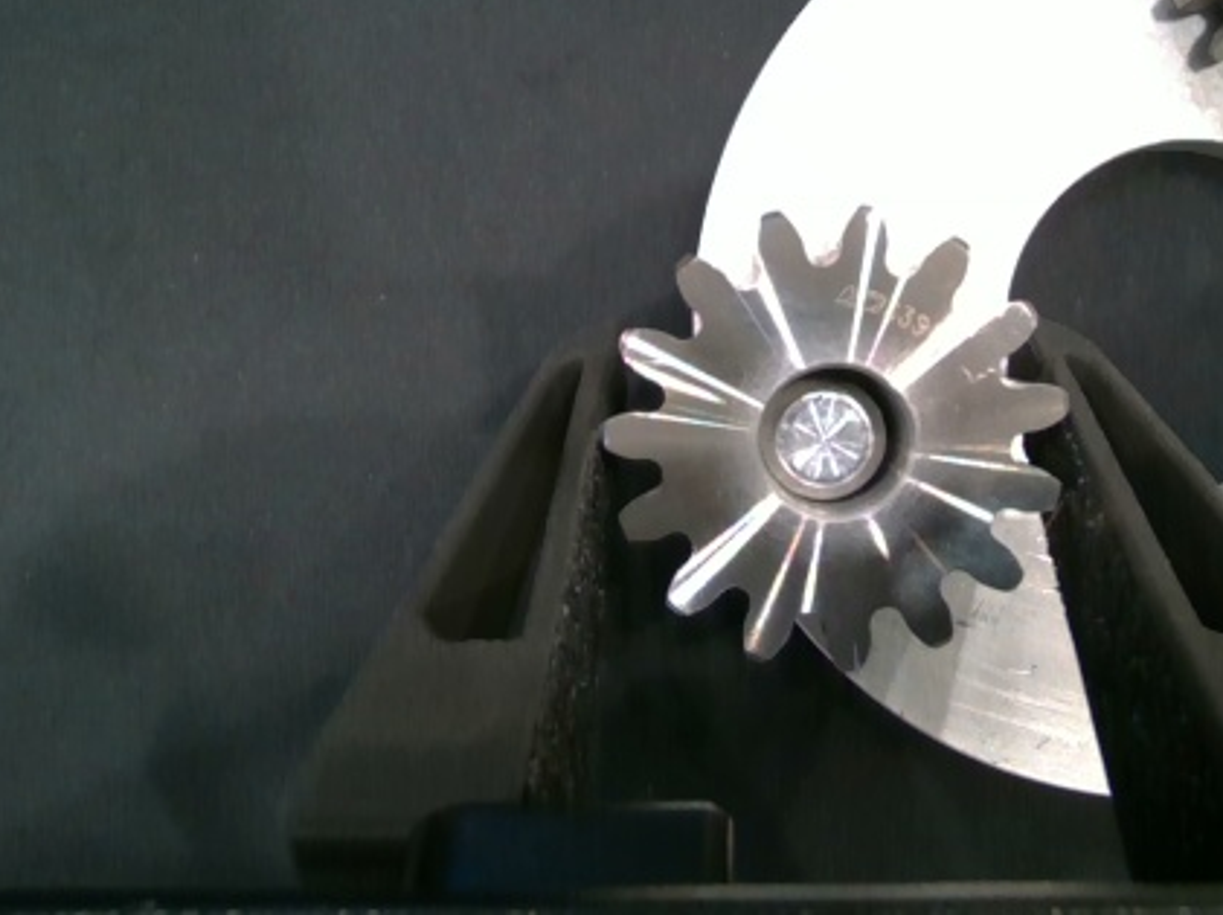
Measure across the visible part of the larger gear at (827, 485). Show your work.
True span ≈ 4.4 cm
Edges: (805, 630), (870, 220)
Span in the image = √((870 - 805)² + (630 - 220)²) = 415 px
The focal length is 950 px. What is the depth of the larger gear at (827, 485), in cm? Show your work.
Distance from the camera = focal length · true span / span in the image = 950 · 4.4 / 415 = 10.1 cm
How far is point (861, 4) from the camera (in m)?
0.127
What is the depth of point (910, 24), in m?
0.127
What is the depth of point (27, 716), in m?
0.145
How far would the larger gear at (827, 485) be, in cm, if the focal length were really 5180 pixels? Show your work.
Distance from the camera = focal length · true span / span in the image = 5180 · 4.4 / 415 = 54.9 cm
